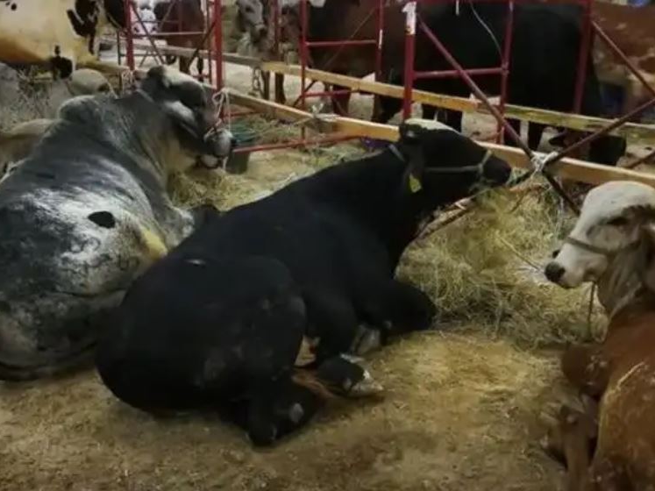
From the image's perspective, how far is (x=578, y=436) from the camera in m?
2.77

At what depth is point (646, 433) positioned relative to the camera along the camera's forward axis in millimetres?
2229

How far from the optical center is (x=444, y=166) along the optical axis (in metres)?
4.10

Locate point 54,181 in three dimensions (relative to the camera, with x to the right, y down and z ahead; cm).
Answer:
(-138, -33, 425)

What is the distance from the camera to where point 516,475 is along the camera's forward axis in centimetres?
292

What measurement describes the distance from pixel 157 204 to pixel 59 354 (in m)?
1.47

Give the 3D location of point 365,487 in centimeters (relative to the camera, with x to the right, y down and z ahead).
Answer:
(13, 83, 288)

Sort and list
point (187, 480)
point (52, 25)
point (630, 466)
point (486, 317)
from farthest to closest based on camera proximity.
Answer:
1. point (52, 25)
2. point (486, 317)
3. point (187, 480)
4. point (630, 466)

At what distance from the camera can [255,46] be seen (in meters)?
10.9

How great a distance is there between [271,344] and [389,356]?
81 centimetres

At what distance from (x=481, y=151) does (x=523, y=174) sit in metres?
0.31

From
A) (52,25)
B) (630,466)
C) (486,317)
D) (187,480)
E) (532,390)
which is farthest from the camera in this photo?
(52,25)

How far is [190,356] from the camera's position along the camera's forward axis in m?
3.05

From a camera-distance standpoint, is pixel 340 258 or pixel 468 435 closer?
pixel 468 435

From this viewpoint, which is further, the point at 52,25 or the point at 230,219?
the point at 52,25

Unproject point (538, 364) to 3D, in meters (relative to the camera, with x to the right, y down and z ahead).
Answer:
(0.94, 0.53, 3.72)

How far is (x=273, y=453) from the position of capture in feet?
10.1

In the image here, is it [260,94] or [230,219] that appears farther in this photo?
[260,94]

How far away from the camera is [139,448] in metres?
3.13

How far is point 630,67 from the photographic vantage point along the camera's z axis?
6.29 m

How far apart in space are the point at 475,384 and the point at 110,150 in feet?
8.55

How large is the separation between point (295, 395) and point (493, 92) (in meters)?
5.04

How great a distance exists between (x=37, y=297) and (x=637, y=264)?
242cm
